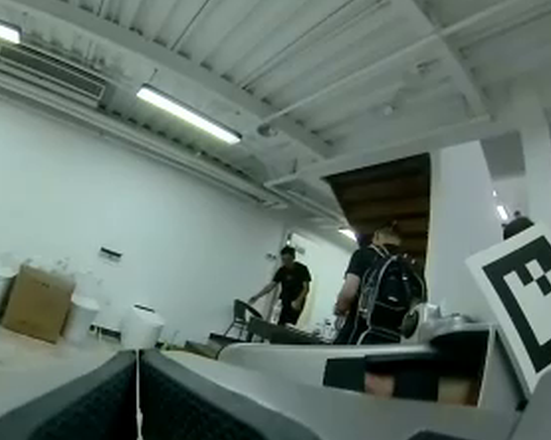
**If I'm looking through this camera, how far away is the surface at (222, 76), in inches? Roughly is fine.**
About 107 inches

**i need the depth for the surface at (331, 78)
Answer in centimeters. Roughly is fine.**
About 262 centimeters

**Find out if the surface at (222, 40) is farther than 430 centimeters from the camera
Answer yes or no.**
No

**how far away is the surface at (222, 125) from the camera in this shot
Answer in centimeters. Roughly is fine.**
About 298 centimeters

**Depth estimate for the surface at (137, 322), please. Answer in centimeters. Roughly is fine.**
About 311 centimeters

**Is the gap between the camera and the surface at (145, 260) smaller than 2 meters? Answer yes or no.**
No

